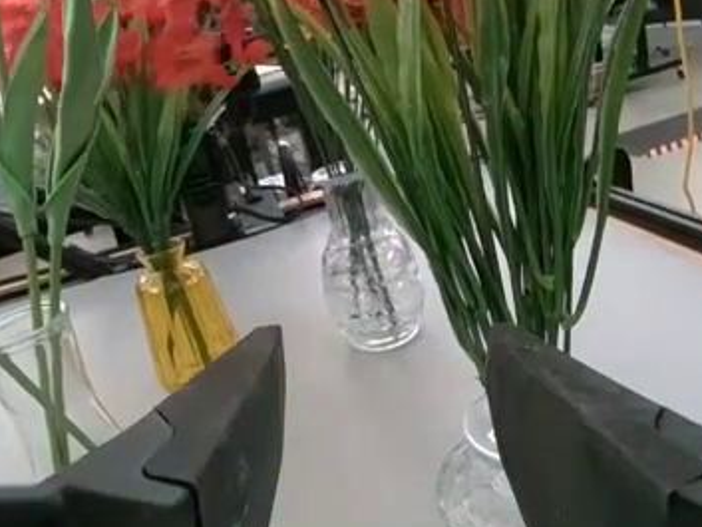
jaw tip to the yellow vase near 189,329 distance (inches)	15.1
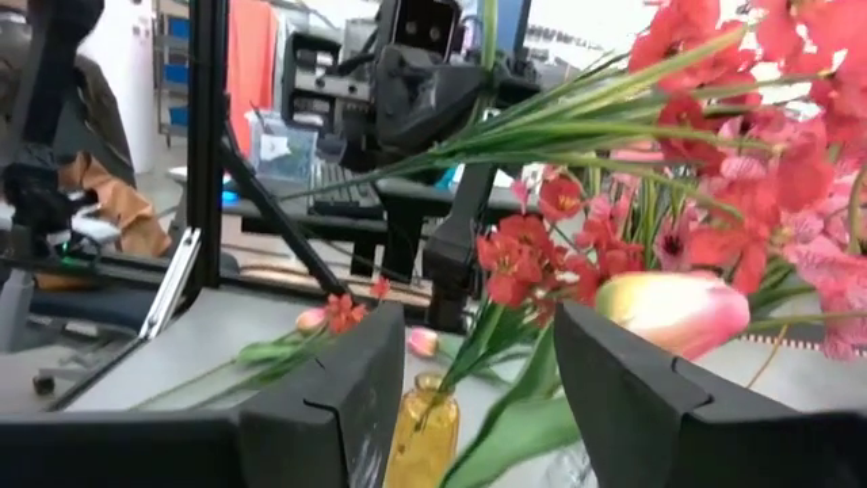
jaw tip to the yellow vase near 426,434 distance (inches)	11.6
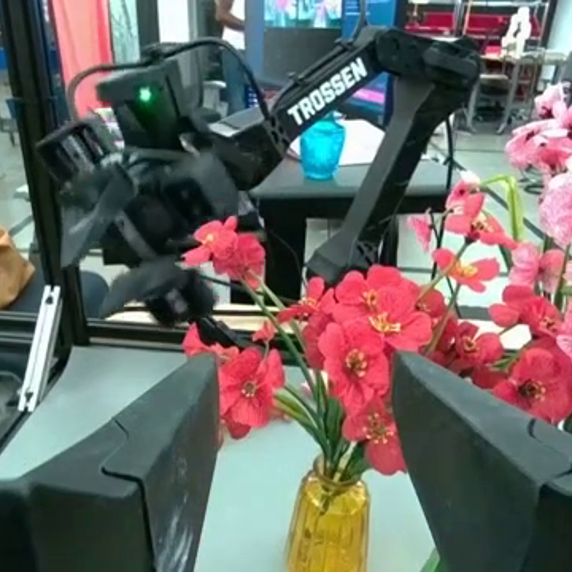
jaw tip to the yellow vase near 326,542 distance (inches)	13.1
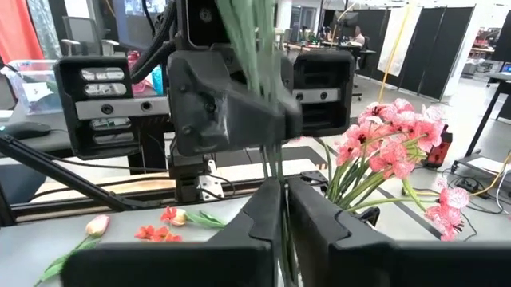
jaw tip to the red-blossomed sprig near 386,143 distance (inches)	6.5
